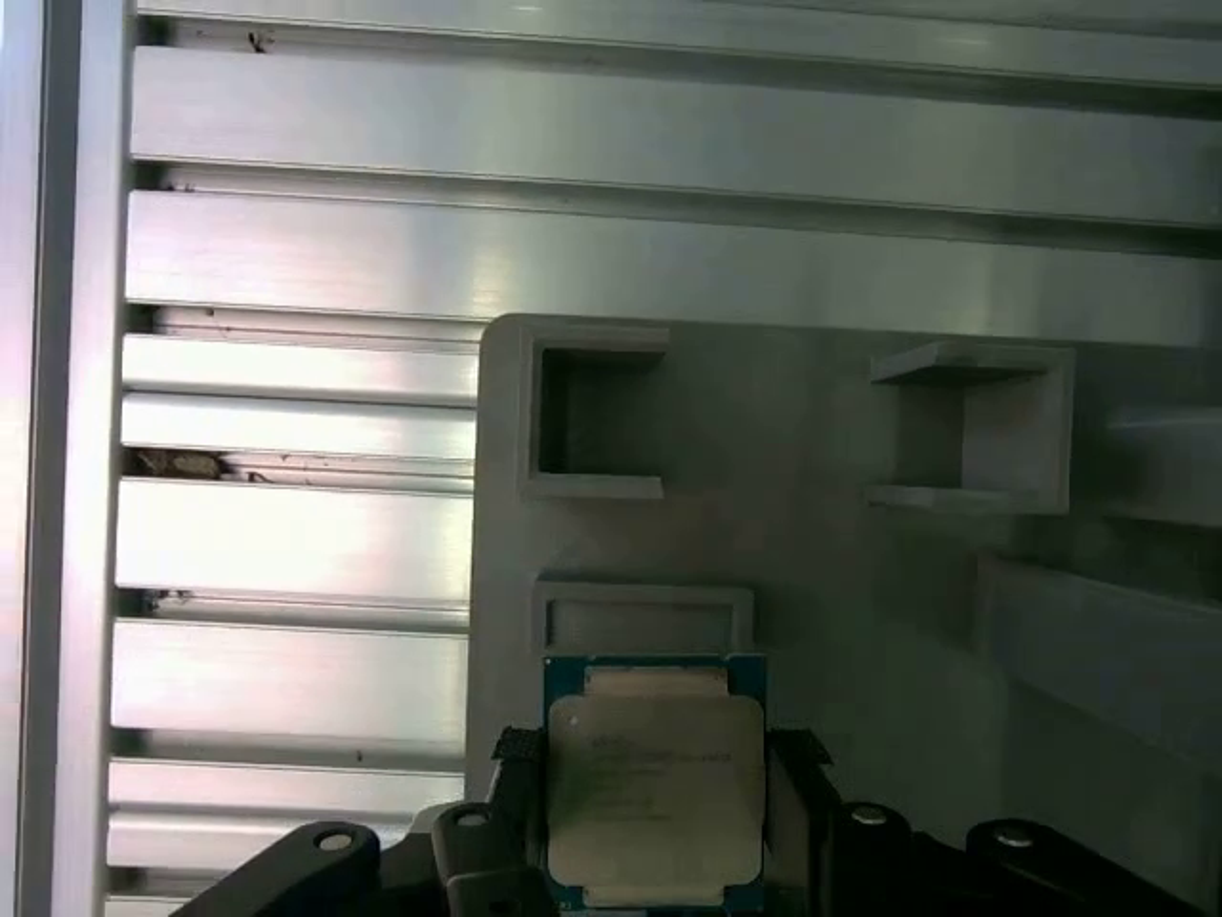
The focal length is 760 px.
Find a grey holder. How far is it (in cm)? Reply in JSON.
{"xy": [986, 409], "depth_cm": 19.7}
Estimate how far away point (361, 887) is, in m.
0.097
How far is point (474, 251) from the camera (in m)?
0.211
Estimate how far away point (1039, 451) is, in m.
0.175
